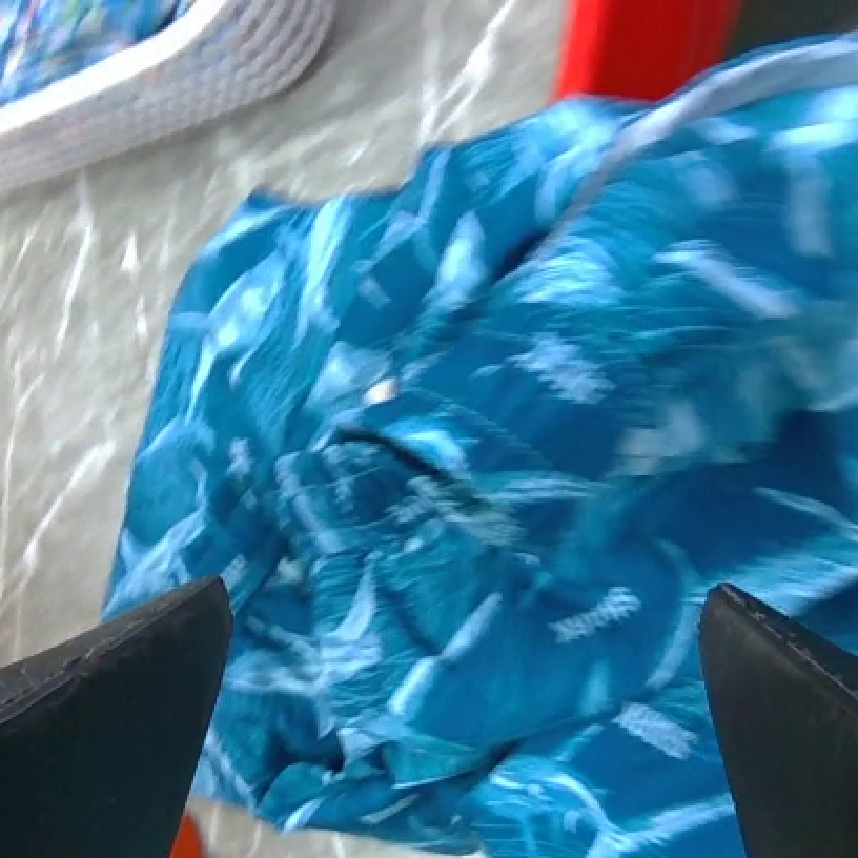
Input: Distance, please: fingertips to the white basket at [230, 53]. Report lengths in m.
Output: My estimate: 0.342 m.
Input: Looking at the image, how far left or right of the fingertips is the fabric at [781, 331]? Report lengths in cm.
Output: Close to 6.6 cm right.
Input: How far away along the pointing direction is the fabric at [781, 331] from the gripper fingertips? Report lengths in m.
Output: 0.057 m forward.
